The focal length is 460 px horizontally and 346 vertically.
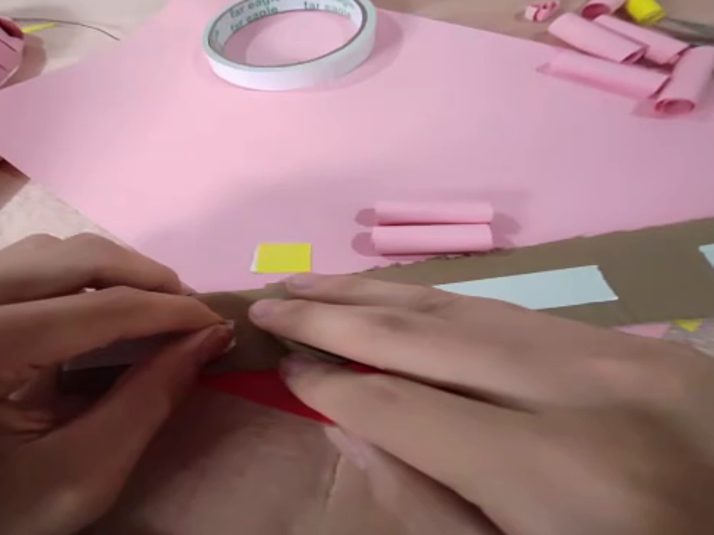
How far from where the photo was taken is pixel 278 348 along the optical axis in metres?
0.163

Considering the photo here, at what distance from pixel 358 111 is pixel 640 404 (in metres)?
0.173

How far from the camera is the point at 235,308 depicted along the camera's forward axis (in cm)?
16.7

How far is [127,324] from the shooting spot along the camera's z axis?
0.119 meters

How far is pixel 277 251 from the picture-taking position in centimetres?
17.8

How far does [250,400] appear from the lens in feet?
0.516

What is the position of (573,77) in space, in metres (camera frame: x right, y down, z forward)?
(0.091, -0.108, 0.207)

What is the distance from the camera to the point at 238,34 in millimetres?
234

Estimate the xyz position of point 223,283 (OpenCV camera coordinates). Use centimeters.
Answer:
(-5.1, 0.8, 17.3)

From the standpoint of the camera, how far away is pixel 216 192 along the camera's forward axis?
0.624ft

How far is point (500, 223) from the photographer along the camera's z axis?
7.10 inches

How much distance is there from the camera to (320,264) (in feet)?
0.580

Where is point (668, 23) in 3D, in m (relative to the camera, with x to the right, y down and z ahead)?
(0.133, -0.140, 0.214)
